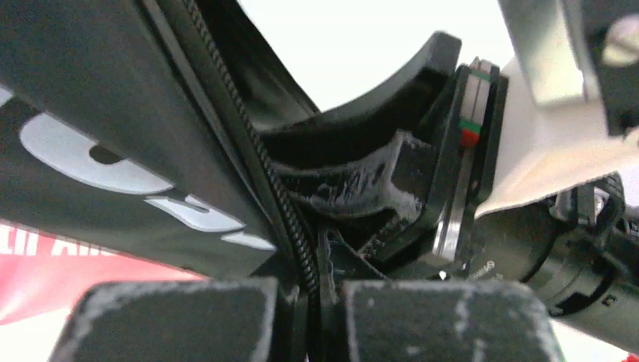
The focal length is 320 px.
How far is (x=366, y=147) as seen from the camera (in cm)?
14.3

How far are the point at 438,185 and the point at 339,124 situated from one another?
0.061m

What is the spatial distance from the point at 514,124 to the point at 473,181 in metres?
0.019

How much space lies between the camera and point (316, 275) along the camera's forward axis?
0.080 meters

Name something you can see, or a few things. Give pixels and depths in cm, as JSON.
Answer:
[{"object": "pink bag", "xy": [46, 271], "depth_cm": 20.0}]

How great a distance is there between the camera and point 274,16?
304 millimetres

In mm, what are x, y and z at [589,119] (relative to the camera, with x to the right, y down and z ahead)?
(55, -13, 65)

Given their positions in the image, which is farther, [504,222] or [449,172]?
[504,222]

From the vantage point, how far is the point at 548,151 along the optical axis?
73 mm

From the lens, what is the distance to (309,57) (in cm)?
32.3

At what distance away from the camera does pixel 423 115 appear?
124 millimetres

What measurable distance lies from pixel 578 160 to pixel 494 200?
0.024 metres

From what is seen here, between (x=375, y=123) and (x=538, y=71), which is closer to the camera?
(x=538, y=71)

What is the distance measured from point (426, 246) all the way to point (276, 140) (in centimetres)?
9.4

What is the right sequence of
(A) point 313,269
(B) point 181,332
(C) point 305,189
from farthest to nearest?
(C) point 305,189 → (A) point 313,269 → (B) point 181,332

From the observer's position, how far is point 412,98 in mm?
119

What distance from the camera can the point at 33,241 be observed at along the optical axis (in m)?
0.194

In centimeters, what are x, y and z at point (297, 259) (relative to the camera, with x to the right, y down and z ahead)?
(-0.7, 2.2, 9.0)
